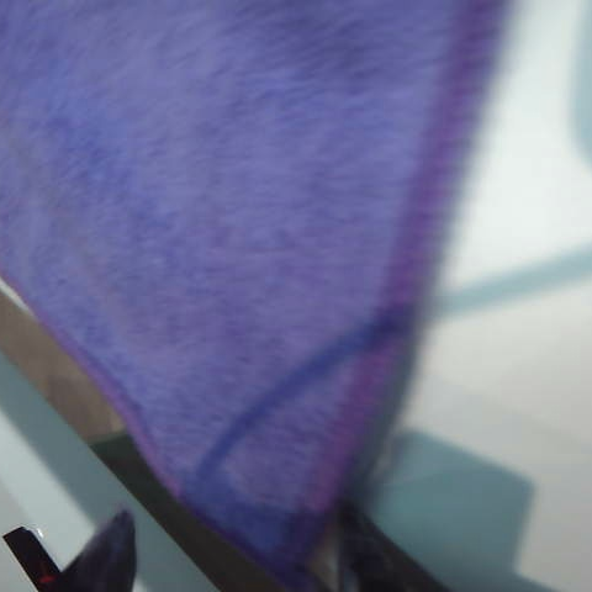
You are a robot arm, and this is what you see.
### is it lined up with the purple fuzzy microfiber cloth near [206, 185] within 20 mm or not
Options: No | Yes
No

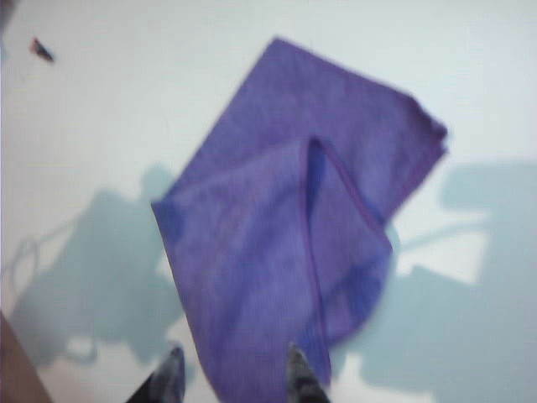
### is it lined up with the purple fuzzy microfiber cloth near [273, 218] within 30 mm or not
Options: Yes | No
No

